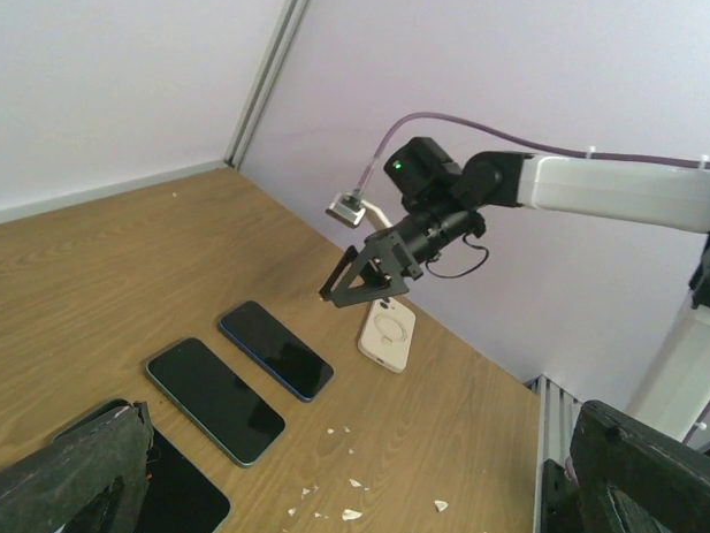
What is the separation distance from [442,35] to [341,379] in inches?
21.30

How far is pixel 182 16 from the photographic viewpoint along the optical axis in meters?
0.576

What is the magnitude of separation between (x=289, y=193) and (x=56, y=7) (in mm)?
498

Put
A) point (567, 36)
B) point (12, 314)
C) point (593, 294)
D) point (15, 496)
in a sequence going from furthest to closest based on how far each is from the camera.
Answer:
point (593, 294) > point (567, 36) > point (12, 314) > point (15, 496)

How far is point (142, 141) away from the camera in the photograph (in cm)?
66.0

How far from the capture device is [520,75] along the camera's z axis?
67.7 centimetres

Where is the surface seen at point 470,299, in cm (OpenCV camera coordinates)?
(21.1, 6.1, 82.9)

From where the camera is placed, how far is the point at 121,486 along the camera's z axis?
3.32 inches

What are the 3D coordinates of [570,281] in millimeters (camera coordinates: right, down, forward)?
(360, 25, 752)

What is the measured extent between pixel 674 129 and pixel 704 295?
34.0 cm

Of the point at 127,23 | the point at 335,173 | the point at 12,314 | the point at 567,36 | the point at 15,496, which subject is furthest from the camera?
the point at 335,173

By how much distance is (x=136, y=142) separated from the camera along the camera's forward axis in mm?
648

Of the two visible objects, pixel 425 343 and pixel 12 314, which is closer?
pixel 12 314

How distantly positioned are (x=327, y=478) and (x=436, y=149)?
1.294 feet

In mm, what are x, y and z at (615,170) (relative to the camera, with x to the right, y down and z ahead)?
(253, -93, 435)

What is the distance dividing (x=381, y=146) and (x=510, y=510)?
582mm

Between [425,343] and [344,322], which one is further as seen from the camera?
[425,343]

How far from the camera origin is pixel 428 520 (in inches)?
18.91

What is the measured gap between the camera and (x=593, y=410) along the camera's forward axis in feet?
0.280

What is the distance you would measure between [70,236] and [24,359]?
183mm

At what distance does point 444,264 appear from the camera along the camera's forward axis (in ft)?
2.714

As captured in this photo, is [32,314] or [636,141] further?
[636,141]

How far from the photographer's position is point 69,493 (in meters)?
0.070
